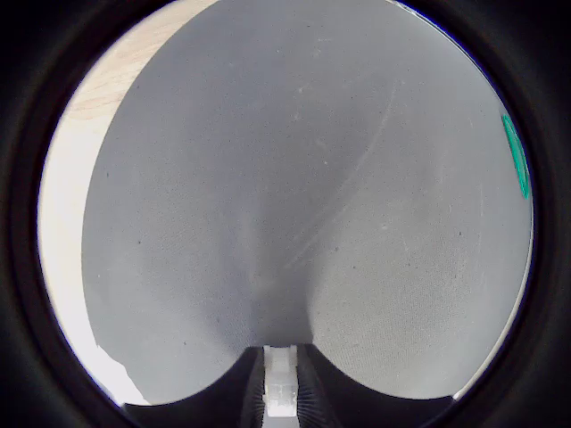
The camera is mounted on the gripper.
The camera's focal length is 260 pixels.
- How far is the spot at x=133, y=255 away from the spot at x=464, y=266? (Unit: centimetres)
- 14 centimetres
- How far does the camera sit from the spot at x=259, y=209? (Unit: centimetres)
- 8 centimetres
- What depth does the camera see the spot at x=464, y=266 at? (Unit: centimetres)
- 8 centimetres
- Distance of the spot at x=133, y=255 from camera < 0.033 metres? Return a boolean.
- false
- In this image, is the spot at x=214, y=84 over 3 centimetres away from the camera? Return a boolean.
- true
